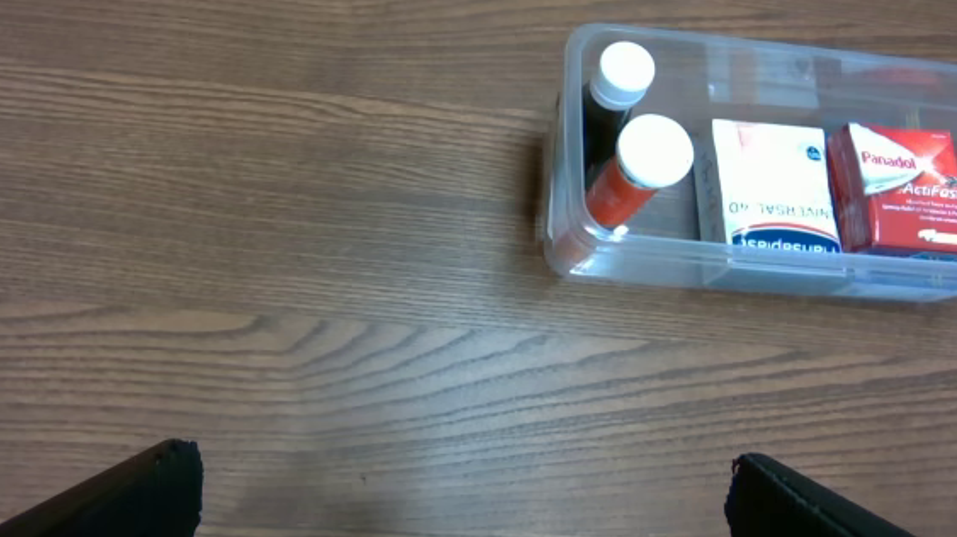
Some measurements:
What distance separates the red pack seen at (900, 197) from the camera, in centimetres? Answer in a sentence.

The camera is separated from the red pack seen at (900, 197) by 33.8 centimetres.

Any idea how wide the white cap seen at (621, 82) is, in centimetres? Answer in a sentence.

The breadth of the white cap seen at (621, 82) is about 2.8 centimetres.

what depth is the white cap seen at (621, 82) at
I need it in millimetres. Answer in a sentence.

In camera coordinates, the white cap seen at (621, 82) has a depth of 281 millimetres.

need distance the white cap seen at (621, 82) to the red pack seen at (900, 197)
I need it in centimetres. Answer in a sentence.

The distance separating the white cap seen at (621, 82) and the red pack seen at (900, 197) is roughly 20.5 centimetres.

